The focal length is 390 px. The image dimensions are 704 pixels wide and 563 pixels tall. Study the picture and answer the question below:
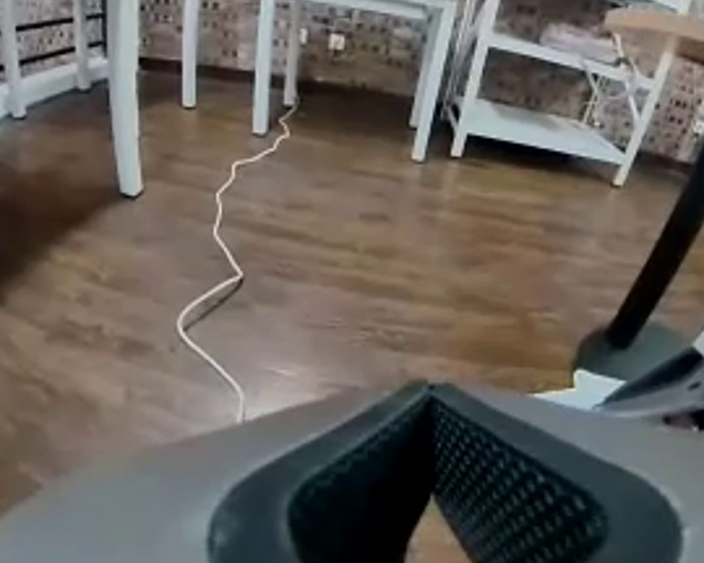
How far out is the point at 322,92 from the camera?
7.679 ft

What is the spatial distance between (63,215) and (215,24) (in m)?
1.785

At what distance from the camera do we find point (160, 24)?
219.3cm

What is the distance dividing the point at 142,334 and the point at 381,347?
20.63 inches

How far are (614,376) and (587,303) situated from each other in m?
0.282

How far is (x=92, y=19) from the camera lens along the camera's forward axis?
1960 mm

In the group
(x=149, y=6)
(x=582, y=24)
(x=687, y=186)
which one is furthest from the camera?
(x=149, y=6)

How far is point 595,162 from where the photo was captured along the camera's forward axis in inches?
81.08

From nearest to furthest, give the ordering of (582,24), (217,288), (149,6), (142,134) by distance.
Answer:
1. (217,288)
2. (142,134)
3. (582,24)
4. (149,6)

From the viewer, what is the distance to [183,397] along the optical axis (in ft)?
2.487

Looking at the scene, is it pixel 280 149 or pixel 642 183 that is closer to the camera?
pixel 280 149

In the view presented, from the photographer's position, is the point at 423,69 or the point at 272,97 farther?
the point at 272,97

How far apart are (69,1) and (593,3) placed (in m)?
3.407

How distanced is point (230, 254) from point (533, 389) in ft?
2.745

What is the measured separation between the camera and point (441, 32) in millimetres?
1343

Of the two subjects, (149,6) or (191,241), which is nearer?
(191,241)

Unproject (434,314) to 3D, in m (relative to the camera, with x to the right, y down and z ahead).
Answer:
(0.205, 0.087, 0.998)

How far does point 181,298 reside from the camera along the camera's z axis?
94.4 cm

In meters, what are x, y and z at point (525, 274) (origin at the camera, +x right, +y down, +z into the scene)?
(0.532, -0.005, 1.151)

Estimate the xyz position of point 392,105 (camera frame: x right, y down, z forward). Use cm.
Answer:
(24.2, -112.5, 233.8)

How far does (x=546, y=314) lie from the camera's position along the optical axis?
3.365ft

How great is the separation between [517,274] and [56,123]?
2.075 m

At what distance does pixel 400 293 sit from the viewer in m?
1.049
